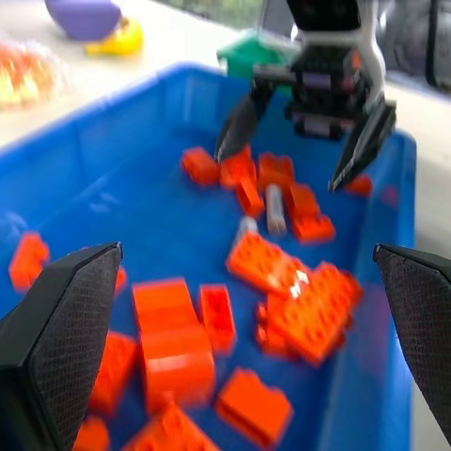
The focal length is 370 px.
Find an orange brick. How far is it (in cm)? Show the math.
Location: (257, 409)
Endpoints: (240, 431), (269, 388)
Apparent size = √((269 − 240)² + (431 − 388)²) = 52 px
True size ≈ 2.4 cm
Distance = focal length × true size / apparent size = 370 × 2.4 / 52 = 17.1 cm
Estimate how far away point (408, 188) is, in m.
0.258
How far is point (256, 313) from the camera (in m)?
0.226
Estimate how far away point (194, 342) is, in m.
0.171
